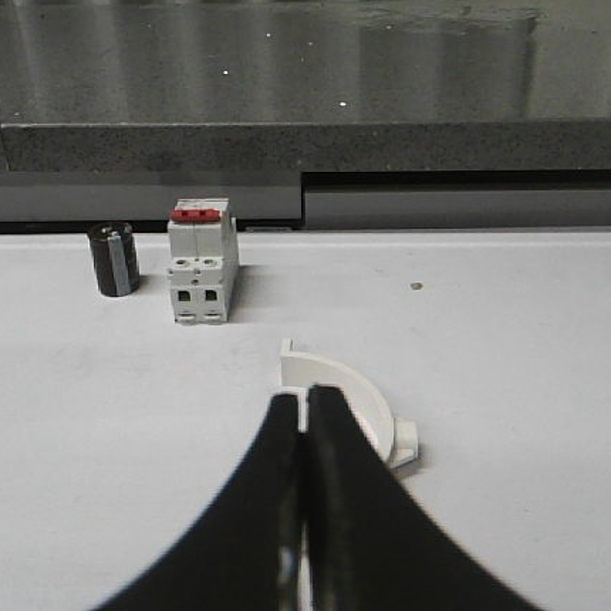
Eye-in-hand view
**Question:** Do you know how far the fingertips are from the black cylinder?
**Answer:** Around 0.387 m, I'd say.

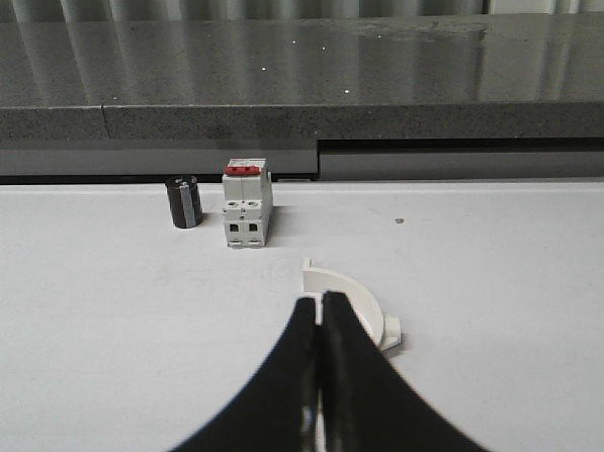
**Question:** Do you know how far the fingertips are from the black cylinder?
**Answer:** Around 0.388 m, I'd say.

